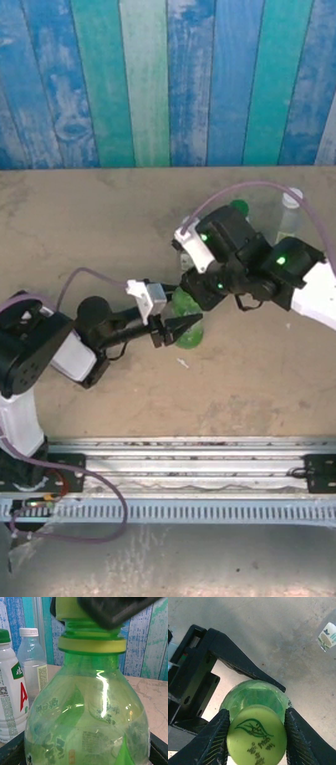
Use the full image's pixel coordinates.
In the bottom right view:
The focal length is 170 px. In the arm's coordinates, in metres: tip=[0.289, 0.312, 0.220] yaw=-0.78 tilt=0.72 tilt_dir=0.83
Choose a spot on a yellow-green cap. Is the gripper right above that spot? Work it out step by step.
Yellow-green cap: pixel (255, 731)
Where the gripper would land: (257, 717)
Offset right in the image: about -0.001 m
Offset up in the image: about -0.006 m
Image right, in the arm's axes = (cos(yaw), sin(yaw)) = (cos(-0.78), sin(-0.78)) = (0.711, -0.703)
Image up, in the arm's axes = (-sin(yaw), cos(yaw)) = (0.703, 0.711)
Move = offset right * image right + offset up * image up = -0.001 * (0.711, -0.703) + (-0.006) * (0.703, 0.711) = (-0.005, -0.004) m
New position = tip + move = (0.289, 0.312) + (-0.005, -0.004) = (0.284, 0.308) m
Length of the move = sqrt((-0.005)^2 + (-0.004)^2) = 0.006 m
Lined up (within 0.02 m)? 0.006 < 0.02, so yes
